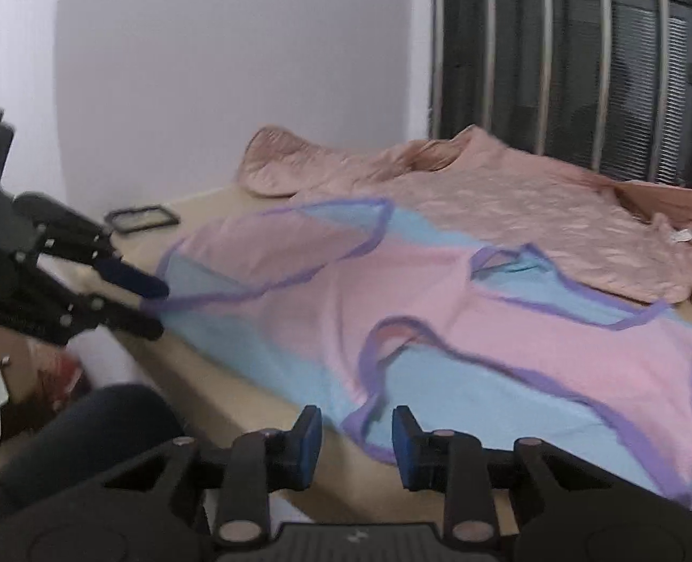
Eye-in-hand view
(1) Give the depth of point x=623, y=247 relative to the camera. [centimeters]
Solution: 41.0cm
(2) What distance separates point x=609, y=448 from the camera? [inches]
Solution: 6.1in
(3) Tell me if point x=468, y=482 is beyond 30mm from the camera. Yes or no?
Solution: yes
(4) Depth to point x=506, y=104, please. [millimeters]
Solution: 812mm
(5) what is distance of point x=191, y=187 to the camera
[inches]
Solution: 24.8in
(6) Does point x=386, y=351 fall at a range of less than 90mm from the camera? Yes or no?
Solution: no
